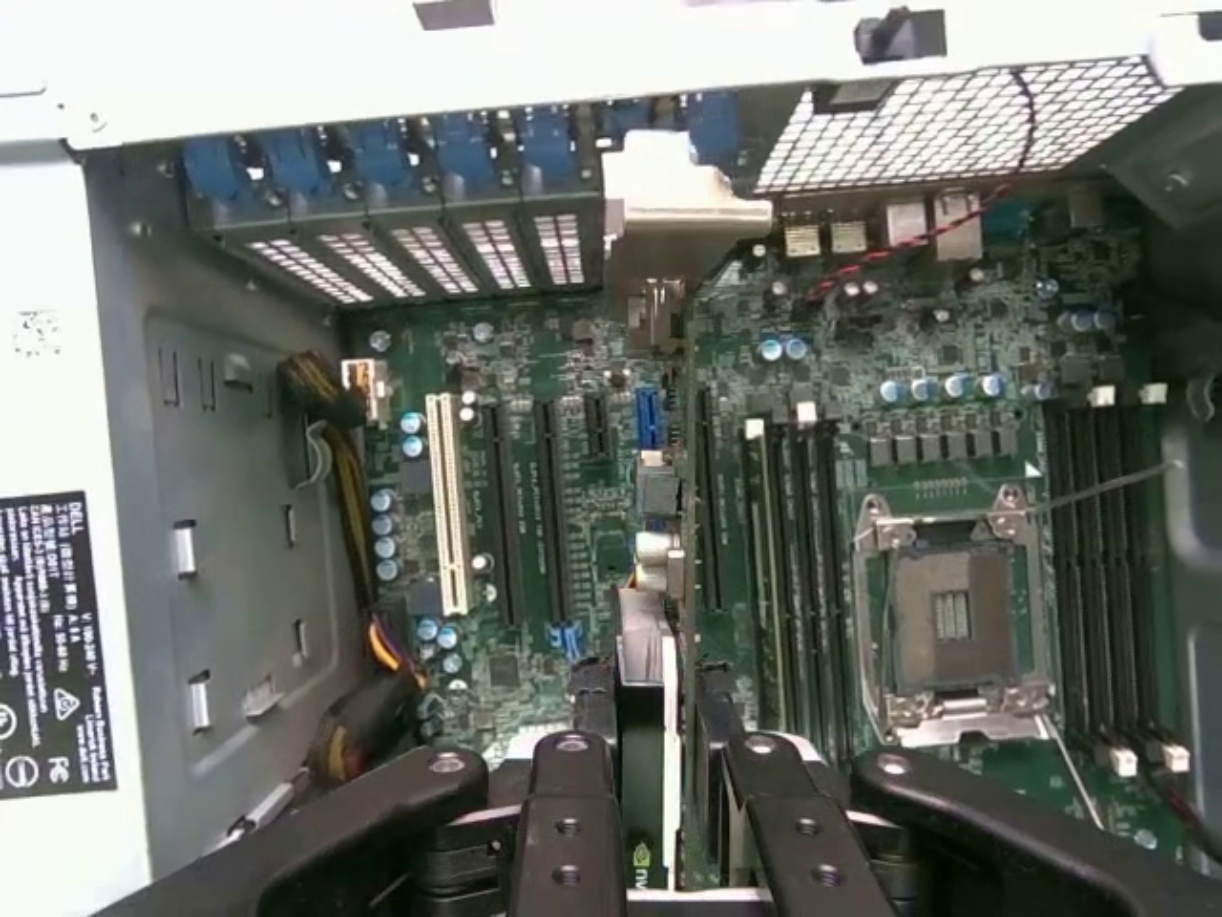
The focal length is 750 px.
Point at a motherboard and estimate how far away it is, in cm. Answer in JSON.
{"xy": [892, 444], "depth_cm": 29.9}
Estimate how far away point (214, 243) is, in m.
0.204
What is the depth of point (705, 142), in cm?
18.6
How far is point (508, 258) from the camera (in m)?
0.248
